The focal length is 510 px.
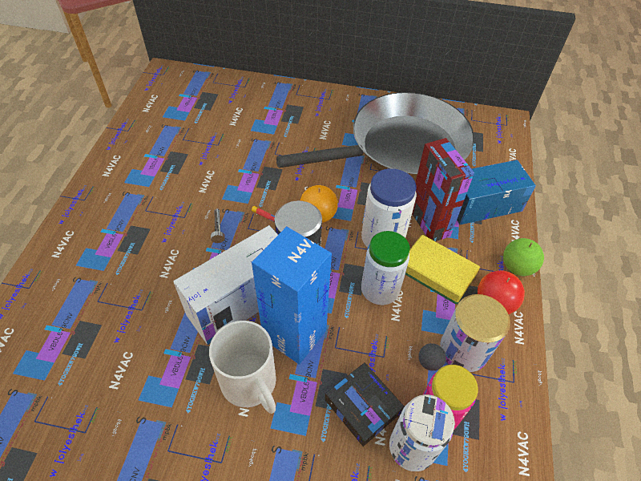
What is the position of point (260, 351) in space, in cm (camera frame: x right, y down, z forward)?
(-8.9, 16.3, 75.7)

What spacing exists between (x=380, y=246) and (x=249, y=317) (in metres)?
0.239

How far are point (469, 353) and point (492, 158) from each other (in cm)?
48.0

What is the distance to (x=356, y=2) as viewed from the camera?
1.017 m

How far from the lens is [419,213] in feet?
3.018

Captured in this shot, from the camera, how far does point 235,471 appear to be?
68.0cm

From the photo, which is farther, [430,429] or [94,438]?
[94,438]

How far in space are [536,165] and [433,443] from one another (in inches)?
69.75

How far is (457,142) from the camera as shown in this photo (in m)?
1.052

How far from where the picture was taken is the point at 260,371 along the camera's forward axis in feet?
2.148

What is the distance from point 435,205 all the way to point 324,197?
0.187 meters

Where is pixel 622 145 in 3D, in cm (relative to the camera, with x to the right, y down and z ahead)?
(128.3, -40.3, 218.3)

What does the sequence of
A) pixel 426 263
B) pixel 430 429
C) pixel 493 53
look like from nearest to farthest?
pixel 430 429 < pixel 426 263 < pixel 493 53

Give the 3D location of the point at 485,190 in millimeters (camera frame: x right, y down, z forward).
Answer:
(287, -87, 893)

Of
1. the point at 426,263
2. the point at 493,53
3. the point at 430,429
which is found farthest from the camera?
the point at 493,53

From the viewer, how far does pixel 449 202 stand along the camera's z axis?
2.718 feet

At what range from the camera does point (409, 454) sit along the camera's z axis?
63.0 cm

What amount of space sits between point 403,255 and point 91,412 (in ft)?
1.617

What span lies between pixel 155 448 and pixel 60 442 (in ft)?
0.422

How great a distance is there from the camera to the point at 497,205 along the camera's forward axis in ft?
3.021

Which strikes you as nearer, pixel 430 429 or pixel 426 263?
pixel 430 429

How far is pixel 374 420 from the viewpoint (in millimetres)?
696

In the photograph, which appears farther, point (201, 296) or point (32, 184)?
point (32, 184)
